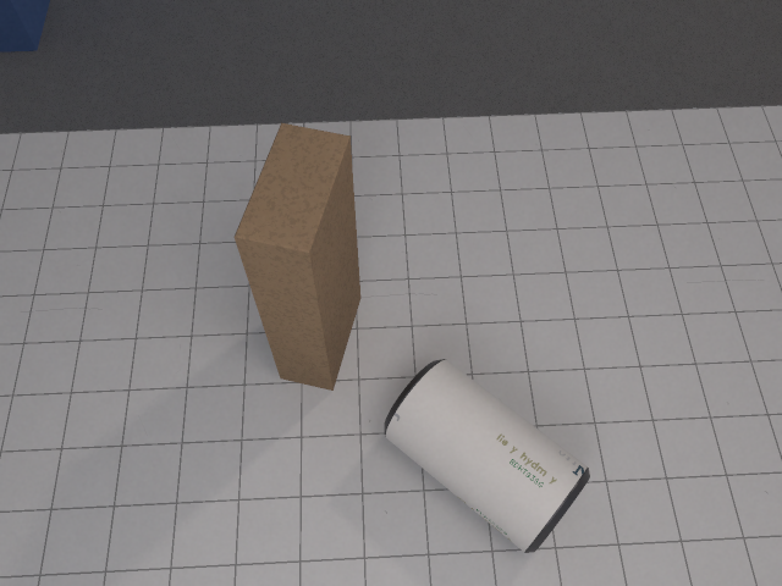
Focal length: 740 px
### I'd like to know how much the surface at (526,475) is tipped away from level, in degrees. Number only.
10

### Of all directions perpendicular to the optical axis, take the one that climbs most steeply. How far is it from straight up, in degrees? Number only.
61

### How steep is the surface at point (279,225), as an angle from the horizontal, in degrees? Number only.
0

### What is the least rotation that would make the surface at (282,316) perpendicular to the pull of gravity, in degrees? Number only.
90

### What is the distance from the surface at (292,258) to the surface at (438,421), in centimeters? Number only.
14.8

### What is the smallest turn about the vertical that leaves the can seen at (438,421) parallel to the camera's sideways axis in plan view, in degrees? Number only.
40

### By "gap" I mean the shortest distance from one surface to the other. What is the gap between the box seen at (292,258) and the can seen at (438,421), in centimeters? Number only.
5.3

